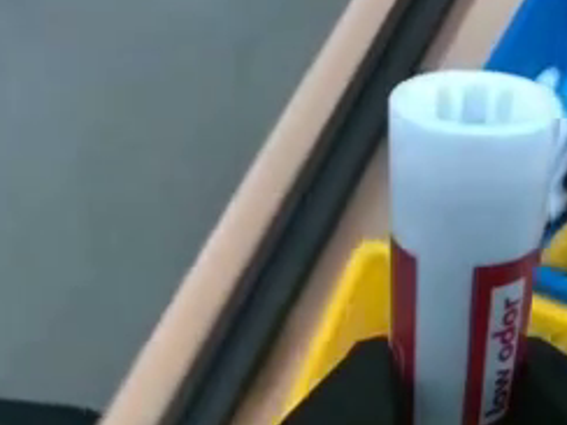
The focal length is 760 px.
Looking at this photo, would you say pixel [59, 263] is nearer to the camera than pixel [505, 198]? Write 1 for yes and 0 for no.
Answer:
0
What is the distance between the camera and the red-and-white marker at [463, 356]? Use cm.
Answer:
around 8.8 centimetres
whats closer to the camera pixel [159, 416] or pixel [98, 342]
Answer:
pixel [159, 416]
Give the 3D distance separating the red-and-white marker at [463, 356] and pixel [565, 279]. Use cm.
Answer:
around 16.0 centimetres
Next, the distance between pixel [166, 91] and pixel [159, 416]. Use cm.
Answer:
around 116.8 centimetres
